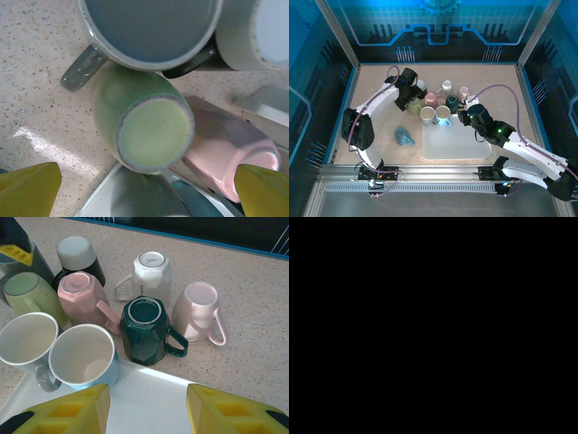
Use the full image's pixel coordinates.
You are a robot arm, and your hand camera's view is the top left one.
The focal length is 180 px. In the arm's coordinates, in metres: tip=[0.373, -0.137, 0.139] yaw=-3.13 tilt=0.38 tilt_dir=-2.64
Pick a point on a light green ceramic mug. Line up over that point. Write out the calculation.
Light green ceramic mug: at (151, 131)
Where the gripper would land: (135, 151)
Gap right in the picture ~ 0.010 m
Gap up in the picture ~ 0.012 m
Picture right, in the arm's axes = (cos(yaw), sin(yaw)) = (cos(-3.13), sin(-3.13)) = (-1.000, -0.012)
Picture up, in the arm's axes = (-sin(yaw), cos(yaw)) = (0.012, -1.000)
Move = gap right * picture right + gap up * picture up = 0.010 * (-1.000, -0.012) + 0.012 * (0.012, -1.000) = (-0.010, -0.012) m
Goal = tip + move = (0.373, -0.137) + (-0.010, -0.012) = (0.363, -0.149) m
Distance to move = sqrt((-0.010)**2 + (-0.012)**2) = 0.016 m
Lined up before the move (within 0.02 m)? 0.016 < 0.02, so yes
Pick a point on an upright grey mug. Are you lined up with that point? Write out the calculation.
Upright grey mug: at (149, 27)
Where the gripper would land: (135, 151)
Gap right in the picture ~ 0.007 m
Gap up in the picture ~ 0.073 m
Picture right, in the arm's axes = (cos(yaw), sin(yaw)) = (cos(-3.13), sin(-3.13)) = (-1.000, -0.012)
Picture up, in the arm's axes = (-sin(yaw), cos(yaw)) = (0.012, -1.000)
Move = gap right * picture right + gap up * picture up = 0.007 * (-1.000, -0.012) + 0.073 * (0.012, -1.000) = (-0.006, -0.073) m
Goal = tip + move = (0.373, -0.137) + (-0.006, -0.073) = (0.367, -0.210) m
Distance to move = sqrt((-0.006)**2 + (-0.073)**2) = 0.073 m
Lined up (within 0.02 m)? 0.073 >= 0.02, so no
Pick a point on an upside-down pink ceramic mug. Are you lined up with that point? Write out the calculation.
Upside-down pink ceramic mug: at (225, 153)
Where the gripper would land: (135, 151)
Gap right in the picture ~ 0.075 m
Gap up in the picture ~ -0.017 m
Picture right, in the arm's axes = (cos(yaw), sin(yaw)) = (cos(-3.13), sin(-3.13)) = (-1.000, -0.012)
Picture up, in the arm's axes = (-sin(yaw), cos(yaw)) = (0.012, -1.000)
Move = gap right * picture right + gap up * picture up = 0.075 * (-1.000, -0.012) + (-0.017) * (0.012, -1.000) = (-0.075, 0.016) m
Goal = tip + move = (0.373, -0.137) + (-0.075, 0.016) = (0.298, -0.121) m
Distance to move = sqrt((-0.075)**2 + 0.016**2) = 0.077 m
Lined up (within 0.02 m)? 0.077 >= 0.02, so no
